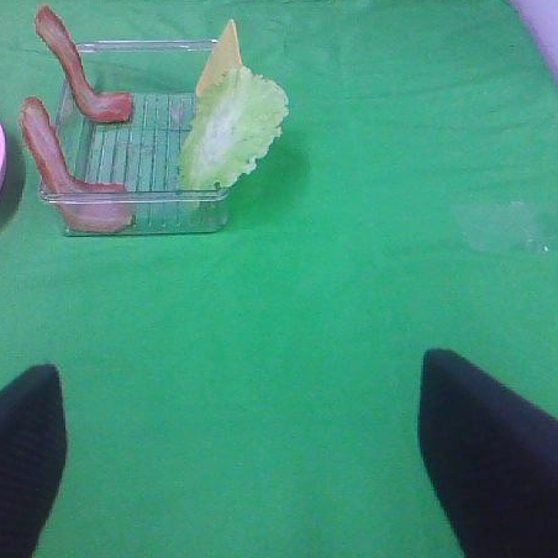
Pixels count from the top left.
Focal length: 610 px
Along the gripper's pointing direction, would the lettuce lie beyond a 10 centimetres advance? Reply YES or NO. YES
